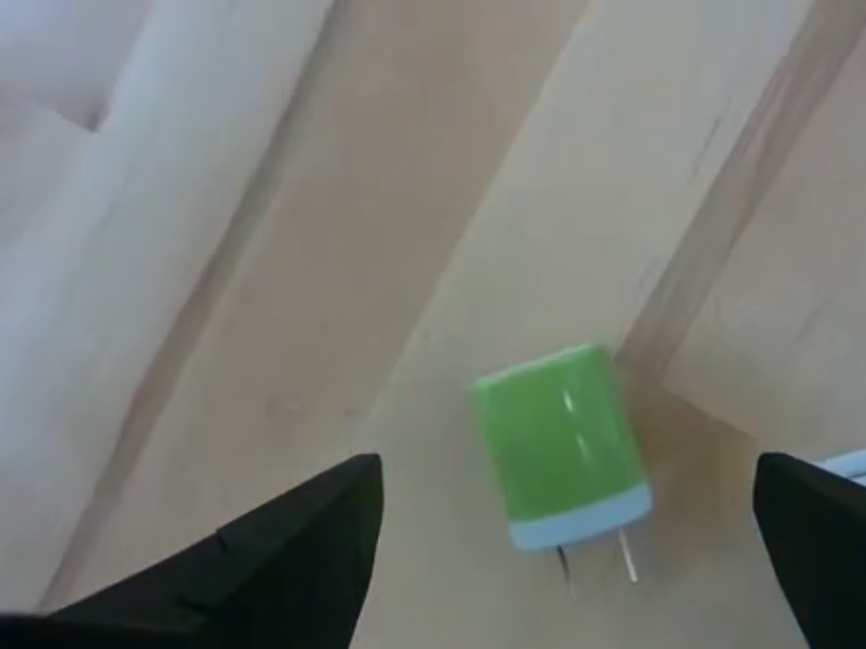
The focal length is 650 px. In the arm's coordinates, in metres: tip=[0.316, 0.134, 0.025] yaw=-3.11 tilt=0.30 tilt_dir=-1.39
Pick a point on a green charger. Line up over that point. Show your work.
Green charger: pixel (560, 448)
Spot straight below the gripper: (570, 462)
Error right in the image ≈ -0.002 m
Error up in the image ≈ 0.002 m
Image right, in the arm's axes = (cos(yaw), sin(yaw)) = (cos(-3.11), sin(-3.11)) = (-1.000, -0.032)
Image up, in the arm's axes = (-sin(yaw), cos(yaw)) = (0.032, -1.000)
Move = error right · image right + error up · image up = -0.002 · (-1.000, -0.032) + 0.002 · (0.032, -1.000) = (0.002, -0.002) m
Goal = tip + move = (0.316, 0.134) + (0.002, -0.002) = (0.318, 0.132) m
Length of the move = √(0.002² + (-0.002)²) = 0.003 m
Lined up already (within 0.02 m)? 0.003 < 0.02, so yes
